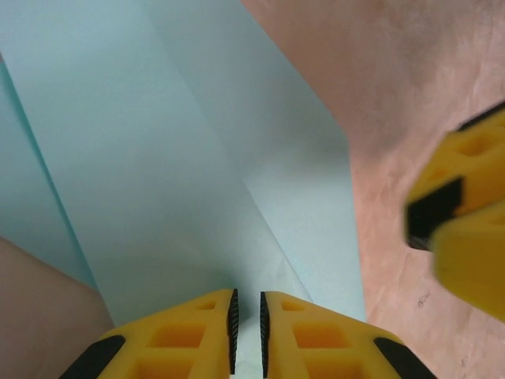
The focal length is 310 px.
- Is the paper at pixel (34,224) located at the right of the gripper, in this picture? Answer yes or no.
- No.
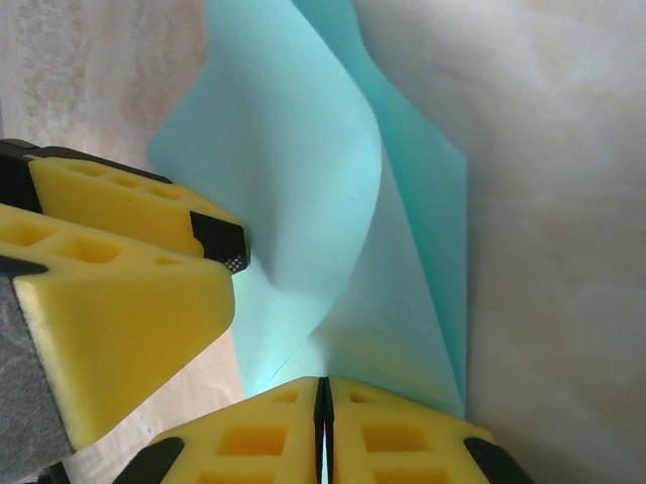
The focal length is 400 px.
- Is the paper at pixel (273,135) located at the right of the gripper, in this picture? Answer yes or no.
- No.
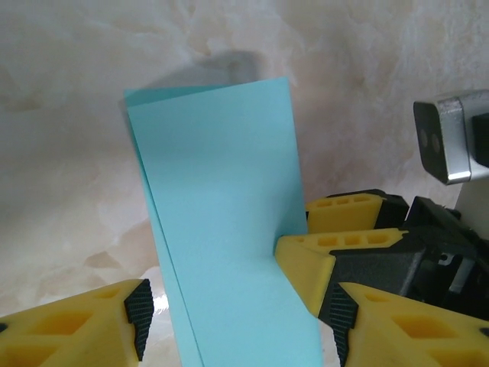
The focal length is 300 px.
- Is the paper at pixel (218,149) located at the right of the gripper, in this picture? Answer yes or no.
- No.
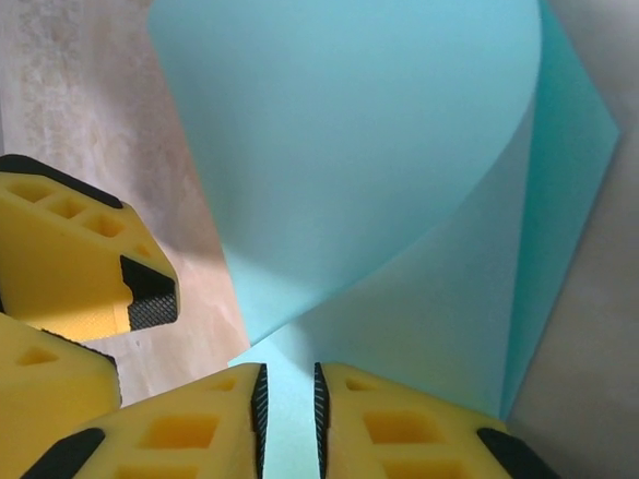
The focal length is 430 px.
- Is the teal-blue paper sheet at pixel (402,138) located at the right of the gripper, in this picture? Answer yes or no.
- Yes.
